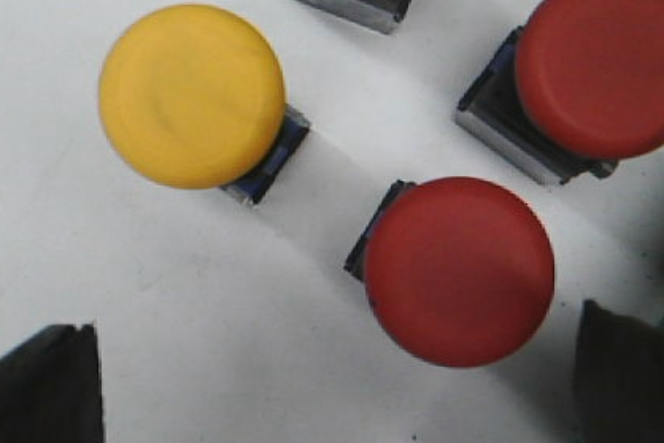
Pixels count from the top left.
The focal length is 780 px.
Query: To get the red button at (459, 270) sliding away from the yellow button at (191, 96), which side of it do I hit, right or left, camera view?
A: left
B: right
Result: A
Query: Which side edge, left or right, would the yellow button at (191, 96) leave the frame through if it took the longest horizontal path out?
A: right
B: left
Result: A
